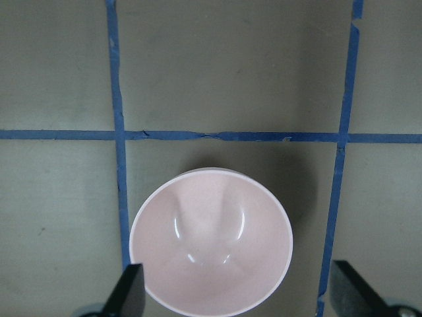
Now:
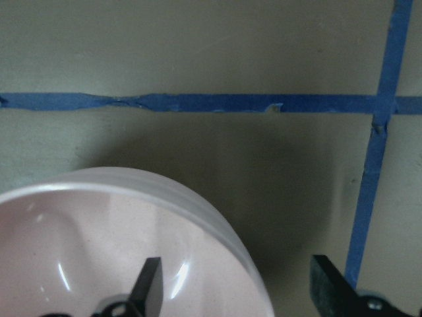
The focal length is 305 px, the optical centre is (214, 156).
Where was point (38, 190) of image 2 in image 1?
[187, 175]
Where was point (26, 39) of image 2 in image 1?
[163, 104]
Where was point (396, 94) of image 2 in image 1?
[348, 132]
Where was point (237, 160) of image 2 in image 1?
[267, 166]
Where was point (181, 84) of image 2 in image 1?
[240, 127]
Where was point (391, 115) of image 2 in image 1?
[346, 143]
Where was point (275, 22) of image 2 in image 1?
[288, 98]
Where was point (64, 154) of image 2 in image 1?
[174, 162]
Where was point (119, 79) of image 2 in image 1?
[209, 124]
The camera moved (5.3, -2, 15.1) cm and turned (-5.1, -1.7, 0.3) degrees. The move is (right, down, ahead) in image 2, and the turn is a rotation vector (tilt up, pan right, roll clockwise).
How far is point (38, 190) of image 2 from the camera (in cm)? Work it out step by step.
Match in image 1: (187, 175)
Lens distortion: small
With the camera's turn undone = (187, 175) rotated by (5.1, 1.7, -0.3) degrees = (196, 148)
Disparity in x = 196 − 38 = 158 px
Pixels from centre = 196 − 214 = -18 px
Depth = (focal length × move right − pixels from centre × move ahead) ÷ disparity = (305 × 5.3 − (-18) × 15.1) ÷ 158 = (1616.5 − (-271.8)) ÷ 158 = 1888.3 ÷ 158 = 12.0 cm
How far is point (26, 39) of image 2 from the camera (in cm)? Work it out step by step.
Match in image 1: (163, 104)
Lens distortion: small
With the camera's turn undone = (163, 104) rotated by (5.1, 1.7, -0.3) degrees = (171, 76)
Disparity in x = 171 − 26 = 145 px
Pixels from centre = 171 − 214 = -43 px
Depth = (focal length × move right − pixels from centre × move ahead) ÷ disparity = (305 × 5.3 − (-43) × 15.1) ÷ 145 = (1616.5 − (-649.3)) ÷ 145 = 2265.8 ÷ 145 = 15.6 cm
